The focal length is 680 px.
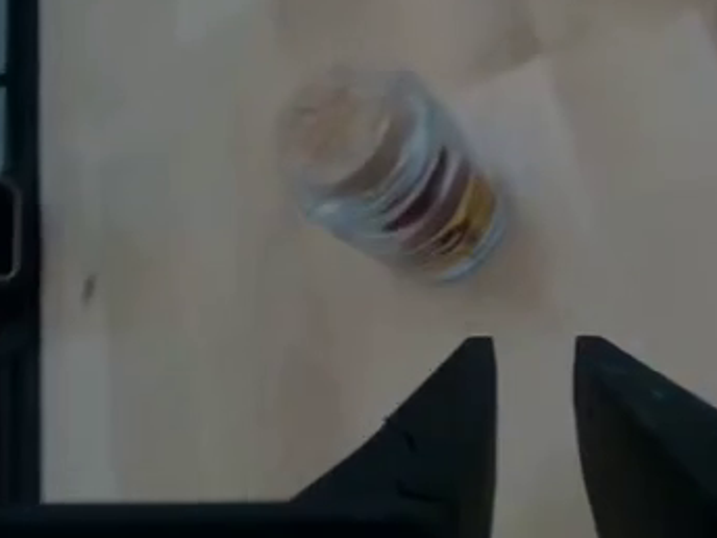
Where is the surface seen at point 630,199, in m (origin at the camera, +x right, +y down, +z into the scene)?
(0.071, -0.018, 0.168)

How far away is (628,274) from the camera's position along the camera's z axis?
16.4 cm

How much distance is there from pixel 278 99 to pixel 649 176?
13.1 cm

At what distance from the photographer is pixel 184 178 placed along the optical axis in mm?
254

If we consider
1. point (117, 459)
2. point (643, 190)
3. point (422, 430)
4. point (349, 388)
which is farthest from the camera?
point (117, 459)

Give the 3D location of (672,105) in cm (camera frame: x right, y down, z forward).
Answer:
(8.3, -4.4, 16.8)

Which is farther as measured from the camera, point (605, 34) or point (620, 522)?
point (605, 34)

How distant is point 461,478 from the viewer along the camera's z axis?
0.203 feet

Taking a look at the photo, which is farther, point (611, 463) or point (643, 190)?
point (643, 190)

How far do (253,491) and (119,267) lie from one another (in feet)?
0.327

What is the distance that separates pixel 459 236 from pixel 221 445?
101 millimetres

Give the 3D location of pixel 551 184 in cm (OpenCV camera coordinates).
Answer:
(5.3, -2.3, 18.1)

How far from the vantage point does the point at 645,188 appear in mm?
167

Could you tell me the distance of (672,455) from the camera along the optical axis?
0.206 ft

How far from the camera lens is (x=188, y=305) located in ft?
0.776

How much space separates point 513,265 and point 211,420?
10.6 centimetres

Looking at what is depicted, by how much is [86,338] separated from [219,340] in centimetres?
6.0

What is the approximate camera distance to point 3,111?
0.316 metres

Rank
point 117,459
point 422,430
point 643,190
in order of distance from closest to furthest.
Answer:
point 422,430 → point 643,190 → point 117,459

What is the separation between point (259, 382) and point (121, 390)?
56 millimetres

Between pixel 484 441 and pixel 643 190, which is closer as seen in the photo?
pixel 484 441

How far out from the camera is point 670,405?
0.242 feet

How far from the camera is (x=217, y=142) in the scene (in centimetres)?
25.1
